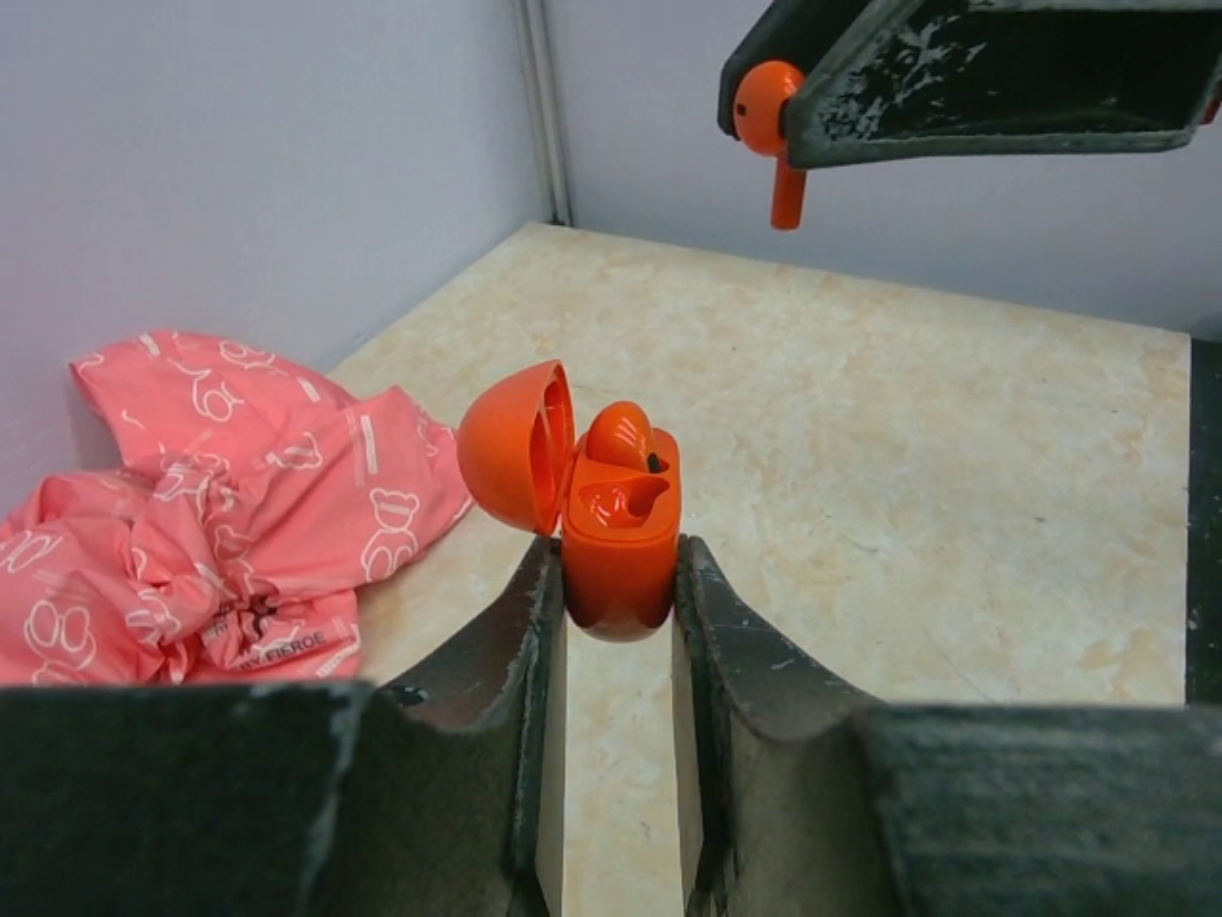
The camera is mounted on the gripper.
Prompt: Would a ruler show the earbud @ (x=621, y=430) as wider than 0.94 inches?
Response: No.

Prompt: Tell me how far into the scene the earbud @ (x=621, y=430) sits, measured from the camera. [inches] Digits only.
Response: 5

